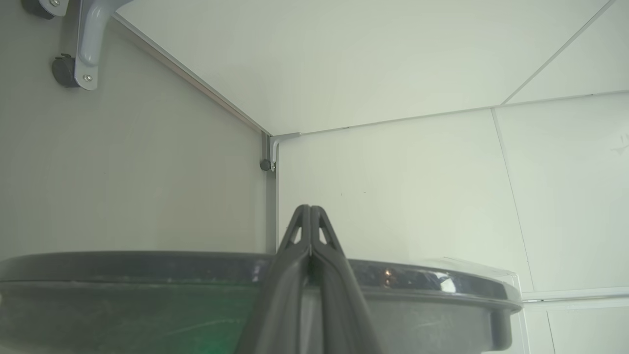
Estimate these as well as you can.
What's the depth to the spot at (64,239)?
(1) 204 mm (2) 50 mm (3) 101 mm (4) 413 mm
4
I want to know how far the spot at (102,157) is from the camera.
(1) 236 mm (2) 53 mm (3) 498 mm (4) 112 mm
3
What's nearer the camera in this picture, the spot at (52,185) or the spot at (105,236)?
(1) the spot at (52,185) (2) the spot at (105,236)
1
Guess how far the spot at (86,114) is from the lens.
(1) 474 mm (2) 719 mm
1
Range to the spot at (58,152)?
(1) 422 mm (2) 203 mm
1
